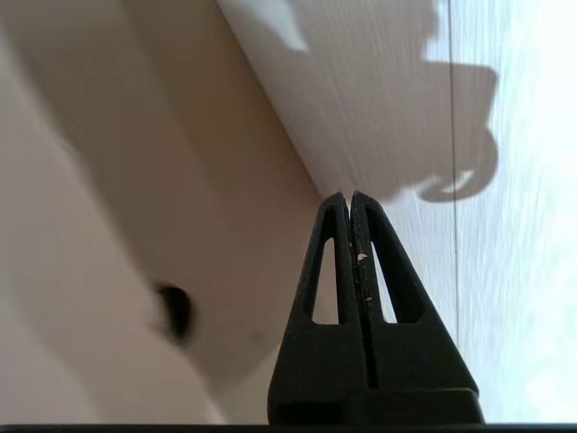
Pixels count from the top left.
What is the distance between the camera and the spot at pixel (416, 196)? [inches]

About 9.0in.

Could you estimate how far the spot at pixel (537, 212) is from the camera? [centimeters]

About 20.0cm.

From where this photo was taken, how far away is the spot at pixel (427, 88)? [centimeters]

About 19.5cm.

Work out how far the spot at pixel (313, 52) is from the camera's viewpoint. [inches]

About 8.5in.

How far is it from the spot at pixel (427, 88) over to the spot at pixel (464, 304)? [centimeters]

About 14.4cm.

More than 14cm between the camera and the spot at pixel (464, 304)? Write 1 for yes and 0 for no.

1

